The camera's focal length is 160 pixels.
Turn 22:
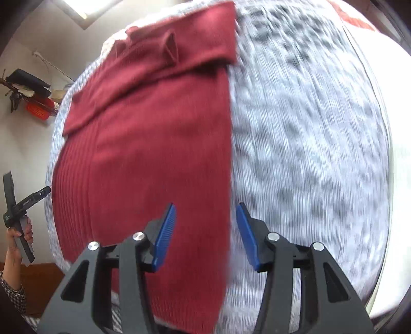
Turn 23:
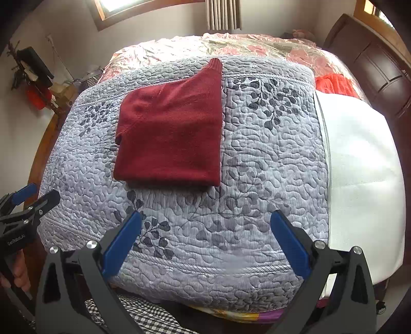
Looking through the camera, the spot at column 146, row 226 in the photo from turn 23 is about 12.3in away.
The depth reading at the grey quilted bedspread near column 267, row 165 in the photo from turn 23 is 12.8in.
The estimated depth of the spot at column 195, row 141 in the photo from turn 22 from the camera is 7.8in.
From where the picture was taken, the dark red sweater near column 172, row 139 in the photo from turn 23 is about 12.8in away.
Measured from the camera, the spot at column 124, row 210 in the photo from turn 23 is 12.9in away.
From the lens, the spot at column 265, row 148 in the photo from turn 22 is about 7.3in away.
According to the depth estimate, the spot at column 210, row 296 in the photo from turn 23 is 9.8in from the camera.
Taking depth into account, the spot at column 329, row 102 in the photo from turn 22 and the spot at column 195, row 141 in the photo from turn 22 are 8.5in apart.
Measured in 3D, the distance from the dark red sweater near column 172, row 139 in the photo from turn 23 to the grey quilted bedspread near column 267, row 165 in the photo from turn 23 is 8.3in.
